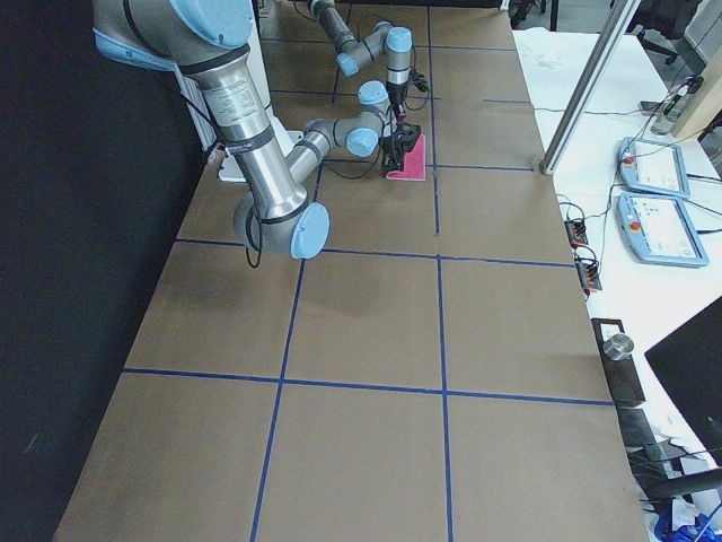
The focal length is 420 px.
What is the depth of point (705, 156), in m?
1.66
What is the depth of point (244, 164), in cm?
74.6
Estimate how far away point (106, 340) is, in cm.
111.8
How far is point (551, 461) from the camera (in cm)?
92.1
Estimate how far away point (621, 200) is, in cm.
148.6
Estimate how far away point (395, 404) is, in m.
0.99
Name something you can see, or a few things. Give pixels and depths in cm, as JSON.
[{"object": "pink towel white edge", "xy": [414, 169], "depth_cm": 143.5}, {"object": "orange black connector box", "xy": [575, 228], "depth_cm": 138.1}, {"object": "aluminium frame post", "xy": [616, 20], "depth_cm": 102.4}, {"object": "metal cup", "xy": [616, 347], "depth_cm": 108.1}, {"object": "black tray block", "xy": [622, 377], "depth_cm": 106.6}, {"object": "black monitor", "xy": [688, 363], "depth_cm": 88.2}]
